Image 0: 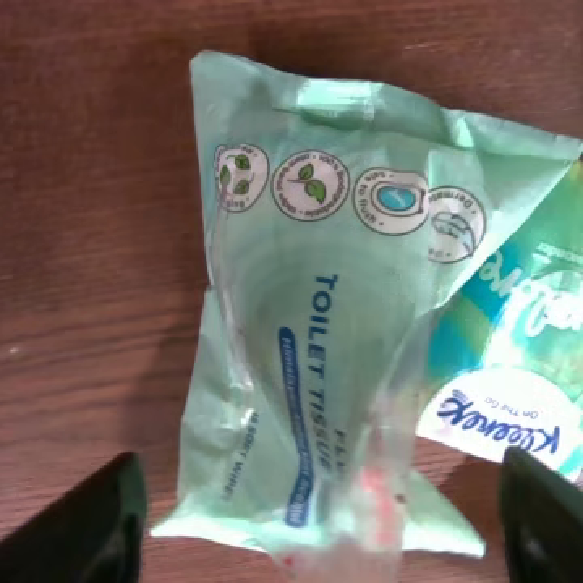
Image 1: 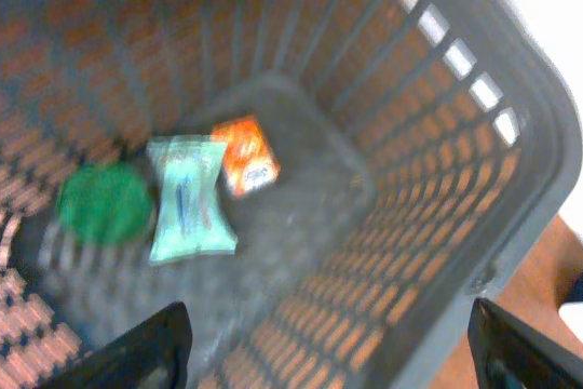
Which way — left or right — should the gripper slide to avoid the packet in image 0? left
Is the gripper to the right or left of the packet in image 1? right
